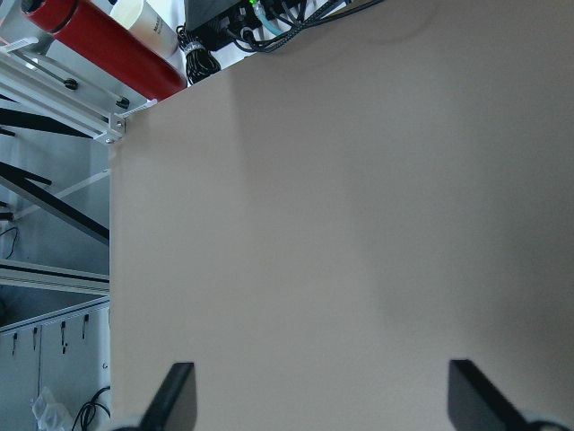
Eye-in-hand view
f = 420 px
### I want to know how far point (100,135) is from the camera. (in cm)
approx. 57.0 cm

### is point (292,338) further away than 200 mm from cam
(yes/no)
yes

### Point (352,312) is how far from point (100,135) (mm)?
approx. 420 mm

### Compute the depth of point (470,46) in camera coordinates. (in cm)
approx. 38.5 cm

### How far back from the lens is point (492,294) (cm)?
approx. 32.4 cm

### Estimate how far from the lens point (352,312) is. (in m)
approx. 0.374 m

